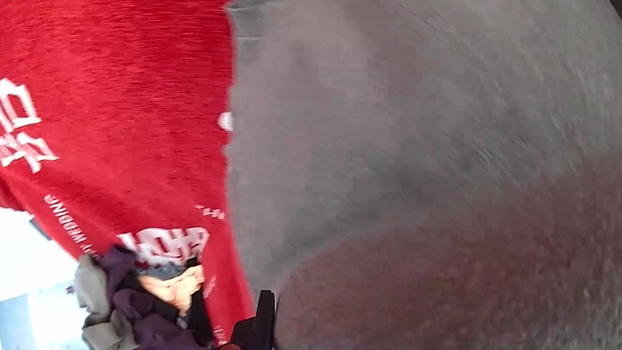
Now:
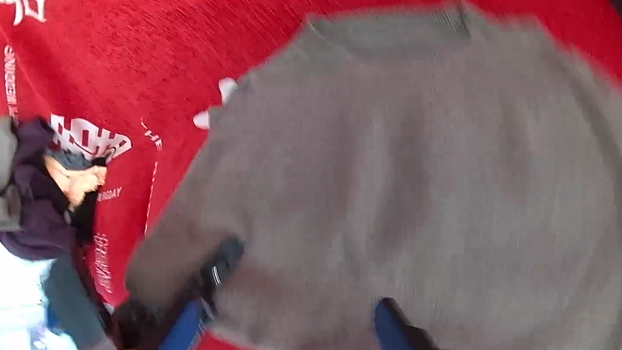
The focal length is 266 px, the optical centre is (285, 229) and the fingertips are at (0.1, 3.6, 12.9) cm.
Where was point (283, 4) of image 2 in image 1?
[198, 15]
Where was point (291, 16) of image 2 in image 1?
[215, 18]
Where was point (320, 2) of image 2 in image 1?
out of view
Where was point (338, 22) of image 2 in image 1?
out of view
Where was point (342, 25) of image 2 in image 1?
out of view
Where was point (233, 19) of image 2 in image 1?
[177, 57]
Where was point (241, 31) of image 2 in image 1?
[192, 62]
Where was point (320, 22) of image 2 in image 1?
[236, 1]
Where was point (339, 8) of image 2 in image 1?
out of view
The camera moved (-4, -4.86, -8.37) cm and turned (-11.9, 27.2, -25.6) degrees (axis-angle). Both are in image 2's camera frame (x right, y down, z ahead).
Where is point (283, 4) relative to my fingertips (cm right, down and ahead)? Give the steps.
Match in image 1: (198, 15)
Lens distortion: too large to triangulate
Depth by eye ≈ 17.7 cm
Right of the camera ≈ -0.2 cm
Down from the camera ≈ -20.4 cm
From the fingertips = (right, down, depth) - fingertips = (-0.2, -20.4, 17.7) - (0.1, 3.6, 12.9) = (-0.3, -24.0, 4.8) cm
Between the fingers? no
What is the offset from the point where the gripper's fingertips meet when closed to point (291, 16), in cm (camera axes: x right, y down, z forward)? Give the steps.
Match in image 1: (215, 18)
Lens distortion: too large to triangulate
Depth by eye ≈ 19.0 cm
Right of the camera ≈ 0.6 cm
Down from the camera ≈ -19.9 cm
From the fingertips = (right, down, depth) - fingertips = (0.6, -19.9, 19.0) - (0.1, 3.6, 12.9) = (0.5, -23.5, 6.1) cm
Between the fingers? no
